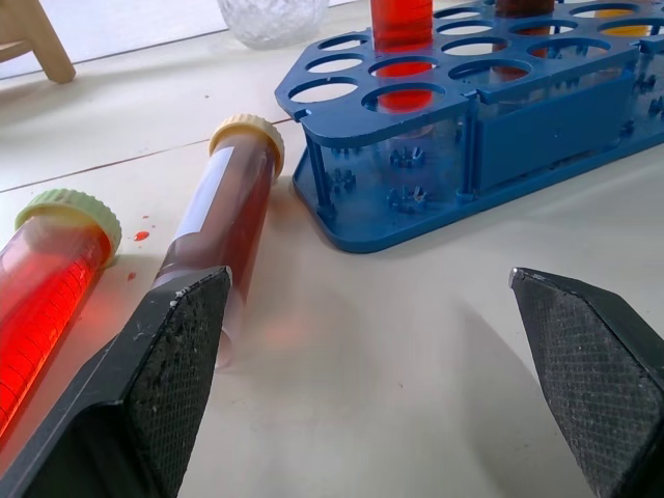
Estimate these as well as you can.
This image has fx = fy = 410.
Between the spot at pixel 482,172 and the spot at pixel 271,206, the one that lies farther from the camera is the spot at pixel 271,206.
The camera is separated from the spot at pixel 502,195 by 0.162m.
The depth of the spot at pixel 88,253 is 0.155m.
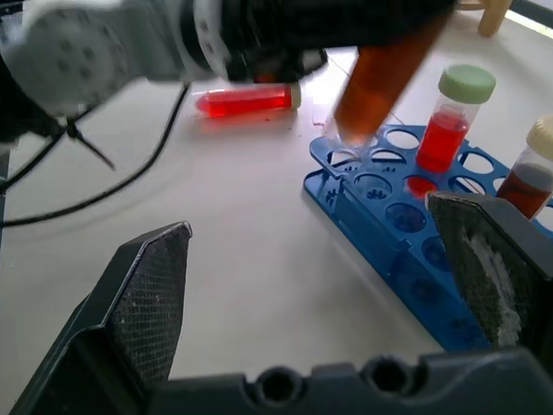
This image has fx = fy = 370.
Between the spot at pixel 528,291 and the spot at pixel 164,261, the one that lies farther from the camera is the spot at pixel 164,261.
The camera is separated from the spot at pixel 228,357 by 0.221m.
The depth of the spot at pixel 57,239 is 0.268m.
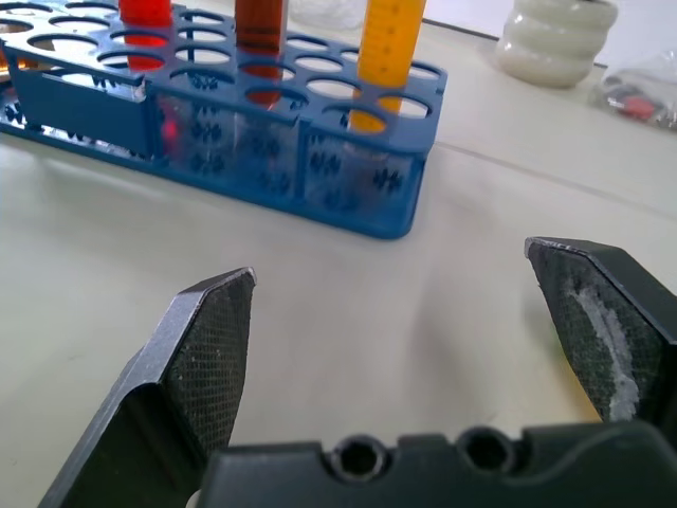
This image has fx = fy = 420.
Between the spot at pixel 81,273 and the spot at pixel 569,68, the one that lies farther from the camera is the spot at pixel 569,68.
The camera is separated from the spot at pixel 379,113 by 0.188m.
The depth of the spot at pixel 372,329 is 0.149m.
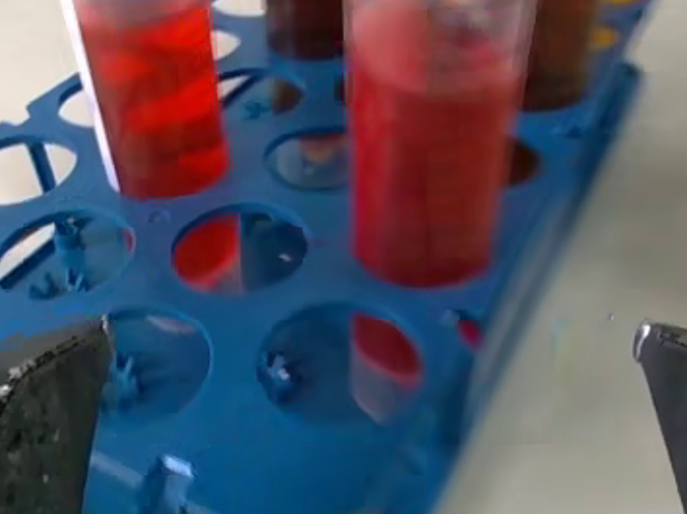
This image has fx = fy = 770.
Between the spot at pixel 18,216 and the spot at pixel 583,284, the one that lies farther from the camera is the spot at pixel 583,284.
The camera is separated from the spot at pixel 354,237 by 0.152m.
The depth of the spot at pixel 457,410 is 0.147m.
